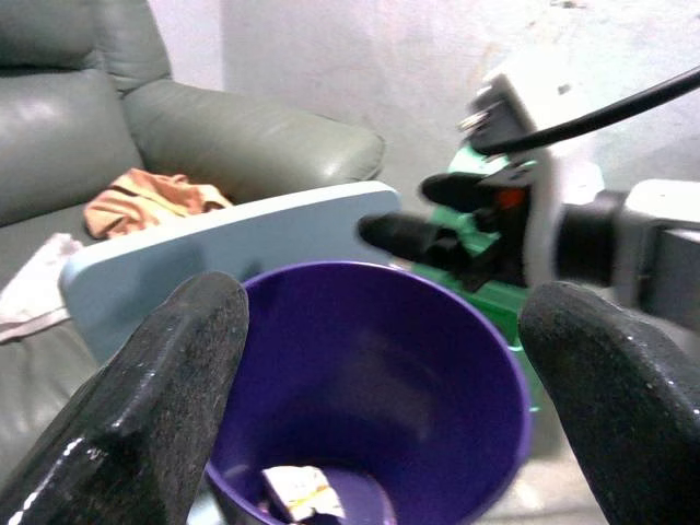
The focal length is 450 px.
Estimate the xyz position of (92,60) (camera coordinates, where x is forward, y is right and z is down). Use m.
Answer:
(0.891, -0.535, -0.411)

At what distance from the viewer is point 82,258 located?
362 millimetres

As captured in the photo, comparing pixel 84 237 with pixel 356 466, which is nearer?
pixel 356 466

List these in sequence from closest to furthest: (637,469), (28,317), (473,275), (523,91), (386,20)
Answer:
(637,469) → (523,91) → (473,275) → (28,317) → (386,20)

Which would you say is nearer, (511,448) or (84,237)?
(511,448)

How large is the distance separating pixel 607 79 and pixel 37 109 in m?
1.084

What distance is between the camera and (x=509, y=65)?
0.598ft

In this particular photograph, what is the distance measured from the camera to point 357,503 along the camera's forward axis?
0.564 meters

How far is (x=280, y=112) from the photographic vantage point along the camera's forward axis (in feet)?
2.968

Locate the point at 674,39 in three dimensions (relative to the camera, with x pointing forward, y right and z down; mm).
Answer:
(770, 557, -389)

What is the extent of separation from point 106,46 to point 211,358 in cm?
107.2

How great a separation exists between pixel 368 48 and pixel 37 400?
1.019 meters

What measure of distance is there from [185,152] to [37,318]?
0.427 metres

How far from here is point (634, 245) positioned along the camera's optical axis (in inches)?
7.14

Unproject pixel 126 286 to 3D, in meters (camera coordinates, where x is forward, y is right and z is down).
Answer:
(0.384, -0.200, 0.020)

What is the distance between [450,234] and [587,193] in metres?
0.074

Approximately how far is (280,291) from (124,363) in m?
0.392

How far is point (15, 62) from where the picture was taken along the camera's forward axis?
2.665 feet

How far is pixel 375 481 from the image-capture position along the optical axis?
58.7cm

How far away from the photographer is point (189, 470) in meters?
0.073

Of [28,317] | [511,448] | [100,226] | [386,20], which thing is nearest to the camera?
[511,448]

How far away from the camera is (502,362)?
0.388 metres

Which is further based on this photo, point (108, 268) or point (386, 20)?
point (386, 20)
